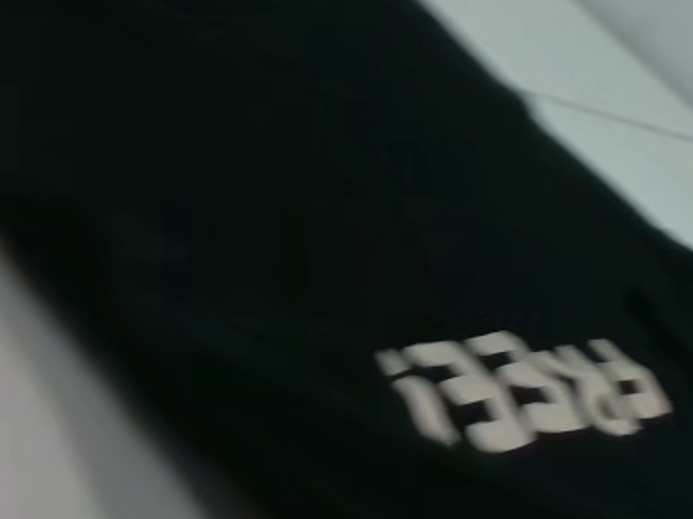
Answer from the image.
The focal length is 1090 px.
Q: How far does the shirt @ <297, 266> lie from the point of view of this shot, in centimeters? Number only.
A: 39.1
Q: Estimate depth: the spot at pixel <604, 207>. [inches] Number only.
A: 25.0
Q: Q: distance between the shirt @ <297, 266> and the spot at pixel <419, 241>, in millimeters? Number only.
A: 87
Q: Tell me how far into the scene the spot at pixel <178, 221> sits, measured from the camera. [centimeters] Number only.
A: 37.0
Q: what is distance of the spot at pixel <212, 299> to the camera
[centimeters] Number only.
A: 34.2
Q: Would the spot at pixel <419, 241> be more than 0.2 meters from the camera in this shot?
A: Yes
